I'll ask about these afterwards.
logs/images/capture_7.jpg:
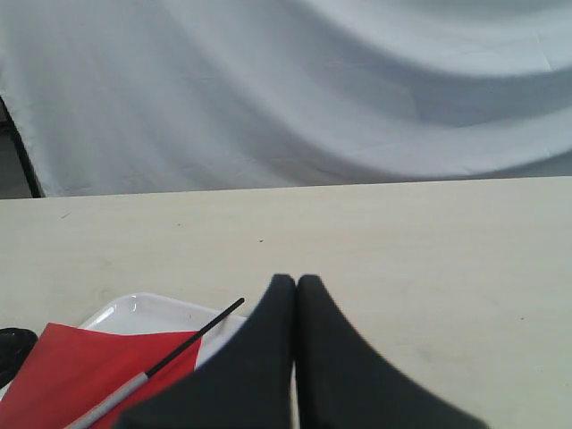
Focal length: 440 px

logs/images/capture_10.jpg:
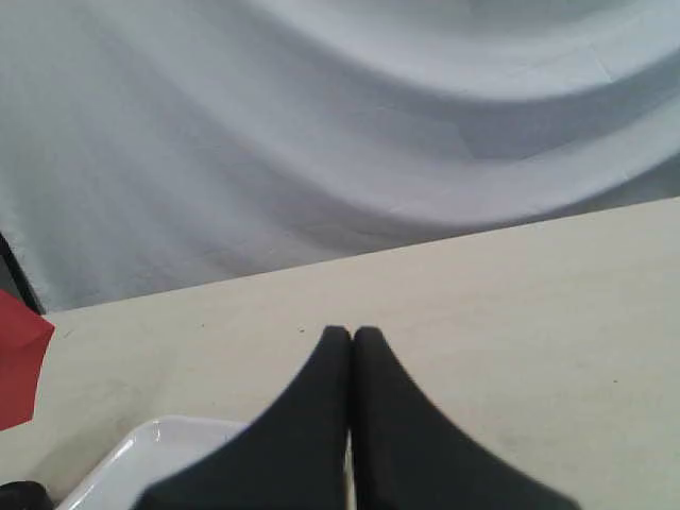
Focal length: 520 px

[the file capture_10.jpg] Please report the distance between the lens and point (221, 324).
60.2 centimeters.
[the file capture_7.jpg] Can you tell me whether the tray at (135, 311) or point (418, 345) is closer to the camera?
Point (418, 345).
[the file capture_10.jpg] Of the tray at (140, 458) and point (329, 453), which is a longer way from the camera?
The tray at (140, 458).
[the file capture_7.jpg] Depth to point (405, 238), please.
54.7 centimeters.
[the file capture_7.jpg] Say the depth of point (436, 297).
44.5 centimeters.
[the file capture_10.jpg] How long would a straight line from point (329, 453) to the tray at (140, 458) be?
42.1 centimeters.
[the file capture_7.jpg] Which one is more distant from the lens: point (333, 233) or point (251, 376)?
Point (333, 233).
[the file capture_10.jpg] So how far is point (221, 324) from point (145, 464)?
20.0 centimeters.
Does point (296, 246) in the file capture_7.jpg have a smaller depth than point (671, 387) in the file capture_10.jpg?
Nope.
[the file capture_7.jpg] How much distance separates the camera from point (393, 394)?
6.4 centimeters.
